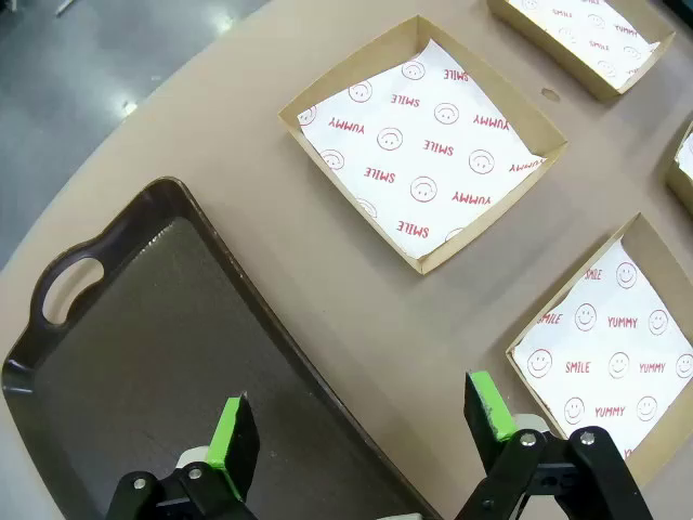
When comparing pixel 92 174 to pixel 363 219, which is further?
pixel 92 174

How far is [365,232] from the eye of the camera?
255 mm

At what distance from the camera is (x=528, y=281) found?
0.23m

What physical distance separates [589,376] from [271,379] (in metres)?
0.21

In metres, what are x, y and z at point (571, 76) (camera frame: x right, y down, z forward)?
(0.181, -0.151, 0.252)

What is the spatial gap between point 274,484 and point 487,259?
206mm

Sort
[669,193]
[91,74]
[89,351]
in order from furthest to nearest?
[91,74], [89,351], [669,193]

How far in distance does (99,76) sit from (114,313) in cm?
120.7

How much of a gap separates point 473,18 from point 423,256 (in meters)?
0.21

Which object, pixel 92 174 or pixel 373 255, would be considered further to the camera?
pixel 92 174

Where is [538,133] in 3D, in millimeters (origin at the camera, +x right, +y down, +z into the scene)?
(132, -90, 236)

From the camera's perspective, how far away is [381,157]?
0.26 meters

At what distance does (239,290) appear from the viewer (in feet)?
0.84

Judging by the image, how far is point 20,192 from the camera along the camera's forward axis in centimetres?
101.2

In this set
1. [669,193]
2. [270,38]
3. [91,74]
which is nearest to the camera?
[669,193]

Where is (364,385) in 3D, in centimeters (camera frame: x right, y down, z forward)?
(1.2, 7.5, 23.9)

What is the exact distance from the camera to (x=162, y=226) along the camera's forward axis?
0.900 ft

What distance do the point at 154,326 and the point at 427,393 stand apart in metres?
0.20

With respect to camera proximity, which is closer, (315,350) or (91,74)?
(315,350)

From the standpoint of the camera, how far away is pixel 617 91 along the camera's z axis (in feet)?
0.73

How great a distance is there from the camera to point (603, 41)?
0.25 metres

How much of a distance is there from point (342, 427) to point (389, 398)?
0.04 meters

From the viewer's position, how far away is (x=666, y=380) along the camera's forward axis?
0.679 ft
